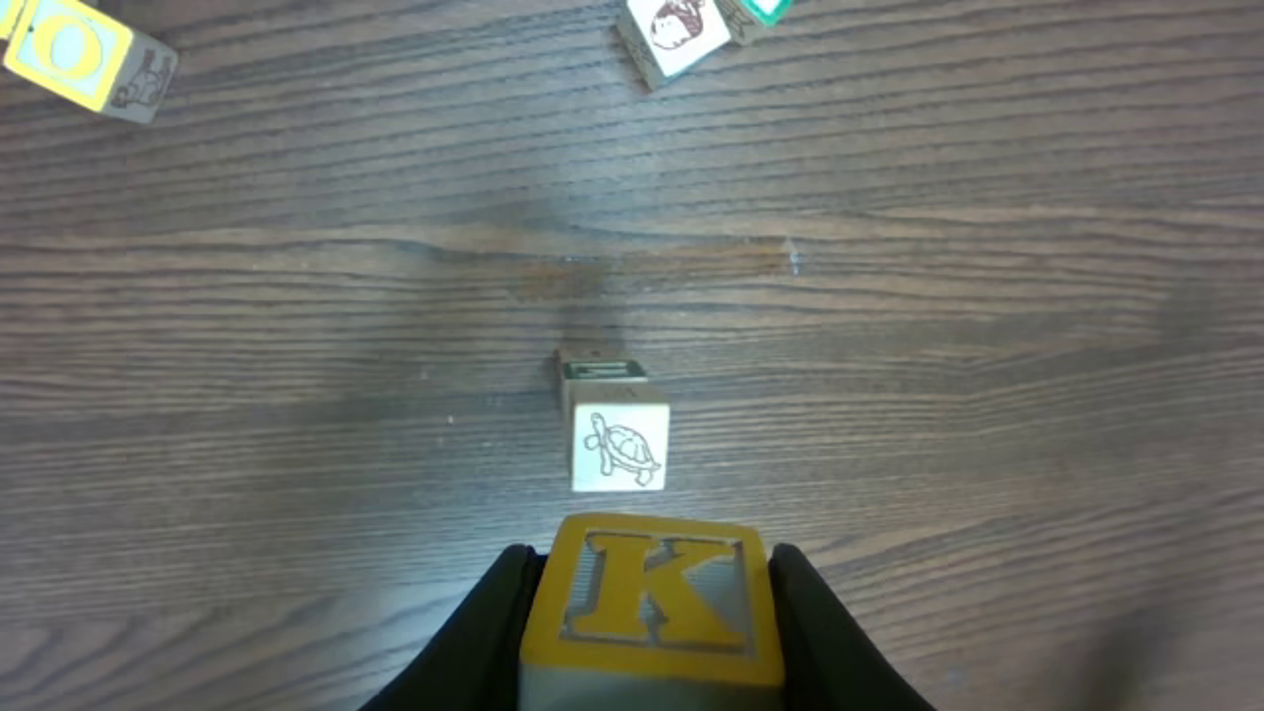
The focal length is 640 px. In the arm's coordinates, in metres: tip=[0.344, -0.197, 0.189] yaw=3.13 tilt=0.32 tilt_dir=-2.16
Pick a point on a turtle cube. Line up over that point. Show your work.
Turtle cube: at (621, 411)
Spot straight below the gripper: (627, 583)
Gap right in the picture ≈ 0.016 m
Gap up in the picture ≈ -0.003 m
Picture right, in the arm's axes = (cos(yaw), sin(yaw)) = (cos(3.13), sin(3.13)) = (-1.000, 0.012)
Picture up, in the arm's axes = (-sin(yaw), cos(yaw)) = (-0.012, -1.000)
Move = gap right × picture right + gap up × picture up = 0.016 × (-1.000, 0.012) + (-0.003) × (-0.012, -1.000) = (-0.016, 0.003) m
Target = tip + move = (0.344, -0.197) + (-0.016, 0.003) = (0.328, -0.194) m
Length of the move = √((-0.016)² + 0.003²) = 0.016 m
Already lined up (within 0.02 m)? 0.016 < 0.02, so yes
